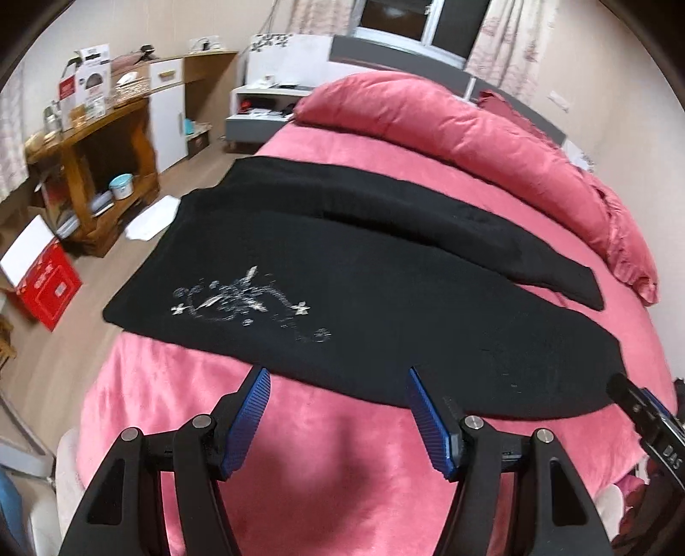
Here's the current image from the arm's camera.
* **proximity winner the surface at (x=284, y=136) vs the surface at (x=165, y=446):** The surface at (x=165, y=446).
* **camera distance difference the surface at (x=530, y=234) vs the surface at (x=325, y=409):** 22.8 cm.
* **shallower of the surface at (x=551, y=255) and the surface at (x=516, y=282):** The surface at (x=516, y=282).
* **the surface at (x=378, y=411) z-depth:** 20.2 cm.
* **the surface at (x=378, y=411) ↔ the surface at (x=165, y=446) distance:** 17.2 cm.
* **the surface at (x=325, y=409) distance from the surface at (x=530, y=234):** 52.1 cm.
